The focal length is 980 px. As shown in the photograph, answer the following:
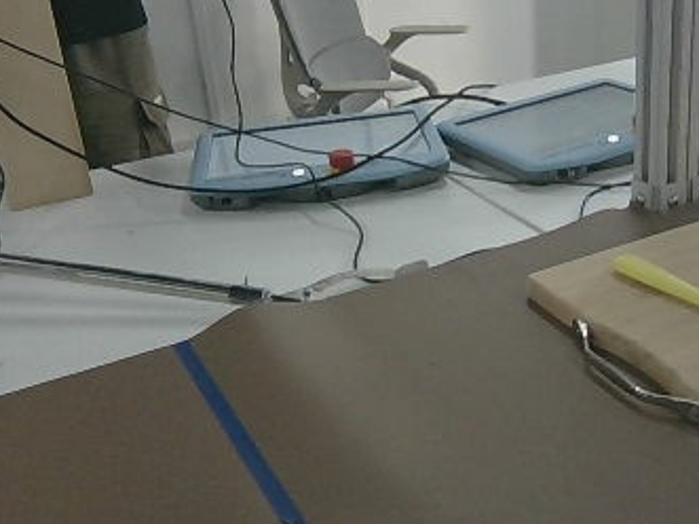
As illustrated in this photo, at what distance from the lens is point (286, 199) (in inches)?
43.97

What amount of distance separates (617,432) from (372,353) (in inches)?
6.52

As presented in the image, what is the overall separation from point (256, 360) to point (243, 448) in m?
0.09

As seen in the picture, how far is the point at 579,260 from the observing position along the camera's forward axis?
0.65 metres

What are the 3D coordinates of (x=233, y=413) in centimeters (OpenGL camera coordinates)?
(-6.4, -8.5, -56.8)

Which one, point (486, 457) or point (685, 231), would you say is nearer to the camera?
point (486, 457)

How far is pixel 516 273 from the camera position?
2.237ft

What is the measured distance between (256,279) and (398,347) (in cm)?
36.5

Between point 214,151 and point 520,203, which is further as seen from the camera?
point 214,151

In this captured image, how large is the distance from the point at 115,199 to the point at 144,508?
2.394 feet

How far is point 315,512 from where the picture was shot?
483 millimetres

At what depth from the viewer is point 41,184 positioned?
3.864 feet

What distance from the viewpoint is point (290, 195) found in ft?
3.64

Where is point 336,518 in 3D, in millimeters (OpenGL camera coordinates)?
(-5, -123, -477)

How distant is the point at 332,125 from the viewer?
125.9cm

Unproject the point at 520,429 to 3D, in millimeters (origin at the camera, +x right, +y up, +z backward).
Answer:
(91, -90, -520)

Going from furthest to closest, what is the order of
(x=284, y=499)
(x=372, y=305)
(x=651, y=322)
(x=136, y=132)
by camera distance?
(x=136, y=132) > (x=372, y=305) > (x=651, y=322) > (x=284, y=499)

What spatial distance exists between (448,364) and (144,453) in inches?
6.96

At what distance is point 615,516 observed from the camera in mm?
452

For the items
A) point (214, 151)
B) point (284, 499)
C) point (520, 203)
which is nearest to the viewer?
point (284, 499)

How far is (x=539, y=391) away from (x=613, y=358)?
0.05 metres

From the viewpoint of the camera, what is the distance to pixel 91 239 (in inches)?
42.80
